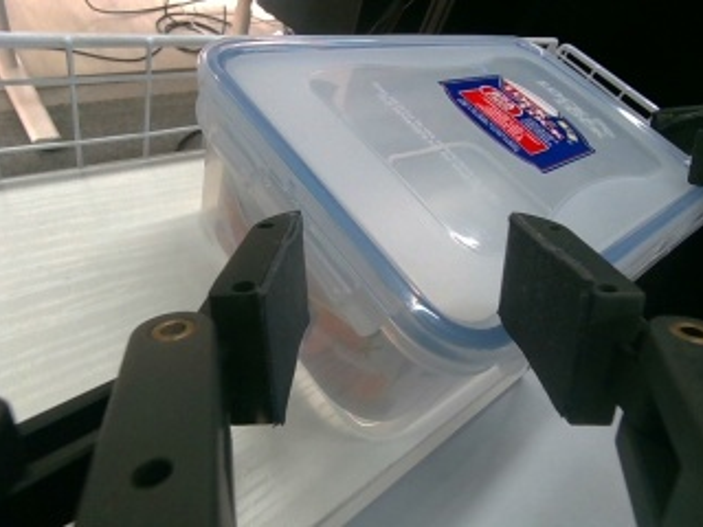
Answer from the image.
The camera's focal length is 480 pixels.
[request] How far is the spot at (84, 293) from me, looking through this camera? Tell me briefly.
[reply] Close to 359 mm.
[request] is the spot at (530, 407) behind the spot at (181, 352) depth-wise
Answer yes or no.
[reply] yes
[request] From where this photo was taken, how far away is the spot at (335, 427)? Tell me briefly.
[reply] About 346 mm from the camera.
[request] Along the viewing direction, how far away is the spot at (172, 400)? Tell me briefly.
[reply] 67 mm from the camera.
